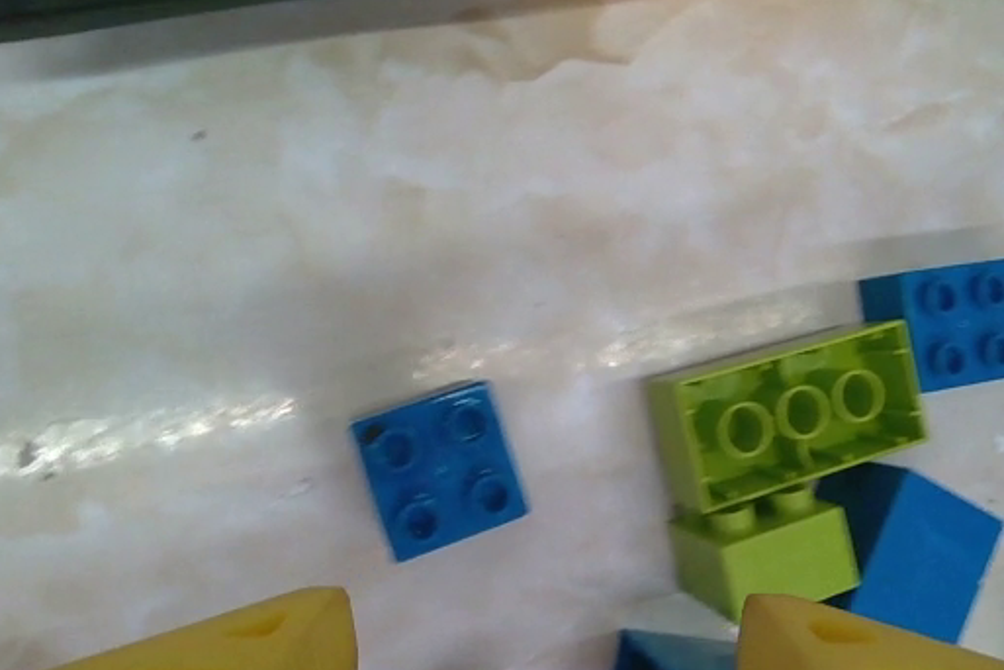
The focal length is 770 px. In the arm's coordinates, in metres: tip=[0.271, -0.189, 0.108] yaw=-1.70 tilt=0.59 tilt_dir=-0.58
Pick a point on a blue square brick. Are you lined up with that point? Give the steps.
Blue square brick: at (441, 471)
Where the gripper would land: (449, 531)
Offset right in the picture ≈ -0.002 m
Offset up in the picture ≈ 0.013 m
Picture right, in the arm's axes = (cos(yaw), sin(yaw)) = (cos(-1.70), sin(-1.70)) = (-0.129, -0.992)
Picture up, in the arm's axes = (-sin(yaw), cos(yaw)) = (0.992, -0.129)
Move = offset right × picture right + offset up × picture up = -0.002 × (-0.129, -0.992) + 0.013 × (0.992, -0.129) = (0.013, 0.000) m
New position = tip + move = (0.271, -0.189) + (0.013, 0.000) = (0.284, -0.189) m
Distance to move = √(0.013² + 0.000²) = 0.013 m
Lined up (within 0.02 m)? 0.013 < 0.02, so yes
